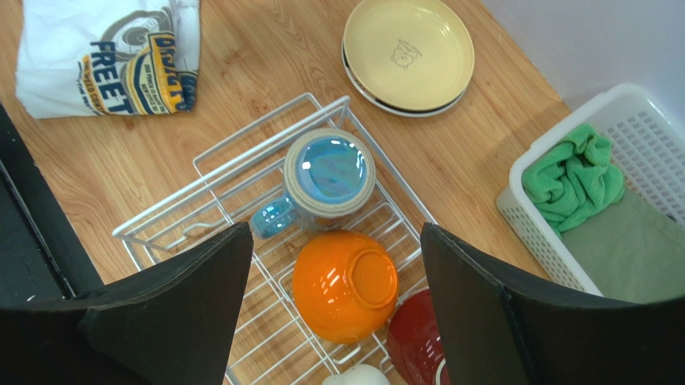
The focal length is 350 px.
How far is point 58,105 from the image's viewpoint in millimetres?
419

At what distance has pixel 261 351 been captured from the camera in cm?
40.7

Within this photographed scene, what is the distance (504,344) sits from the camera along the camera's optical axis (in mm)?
75

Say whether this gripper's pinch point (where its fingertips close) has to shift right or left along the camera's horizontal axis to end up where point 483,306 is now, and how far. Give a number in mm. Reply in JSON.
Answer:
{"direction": "right", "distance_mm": 37}

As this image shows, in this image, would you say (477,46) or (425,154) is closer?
(425,154)

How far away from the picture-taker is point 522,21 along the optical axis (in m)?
0.549

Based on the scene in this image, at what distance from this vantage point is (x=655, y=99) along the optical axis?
455mm

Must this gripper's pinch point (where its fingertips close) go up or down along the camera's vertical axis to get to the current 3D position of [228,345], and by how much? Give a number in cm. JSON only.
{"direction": "down", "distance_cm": 3.7}

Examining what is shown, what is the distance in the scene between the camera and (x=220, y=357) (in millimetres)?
112

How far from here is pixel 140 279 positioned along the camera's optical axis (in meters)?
0.087

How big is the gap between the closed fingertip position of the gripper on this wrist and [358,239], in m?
0.205

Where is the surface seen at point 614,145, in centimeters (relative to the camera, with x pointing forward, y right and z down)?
(50.7, 41.0, -6.8)

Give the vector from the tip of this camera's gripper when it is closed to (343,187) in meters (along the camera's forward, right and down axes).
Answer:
(0.157, 0.005, -0.020)

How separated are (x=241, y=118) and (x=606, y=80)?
52.7 centimetres

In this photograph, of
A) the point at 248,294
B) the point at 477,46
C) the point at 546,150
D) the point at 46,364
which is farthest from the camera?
the point at 477,46

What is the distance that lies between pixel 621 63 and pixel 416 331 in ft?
1.519

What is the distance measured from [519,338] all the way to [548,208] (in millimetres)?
446

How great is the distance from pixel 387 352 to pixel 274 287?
15.4cm

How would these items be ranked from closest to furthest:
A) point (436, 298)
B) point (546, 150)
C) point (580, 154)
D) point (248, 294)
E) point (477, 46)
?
1. point (436, 298)
2. point (248, 294)
3. point (546, 150)
4. point (580, 154)
5. point (477, 46)

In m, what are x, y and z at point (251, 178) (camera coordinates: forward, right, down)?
(0.453, -0.113, -0.016)

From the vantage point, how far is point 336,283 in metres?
0.312

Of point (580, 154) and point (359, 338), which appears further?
point (580, 154)

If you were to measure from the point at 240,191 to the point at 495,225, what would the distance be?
358mm

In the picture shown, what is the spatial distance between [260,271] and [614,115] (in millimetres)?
531

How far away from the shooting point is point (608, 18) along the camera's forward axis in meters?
0.453

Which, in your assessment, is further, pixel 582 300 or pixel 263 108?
pixel 263 108

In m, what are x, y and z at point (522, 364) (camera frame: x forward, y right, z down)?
(0.068, 0.036, 0.034)
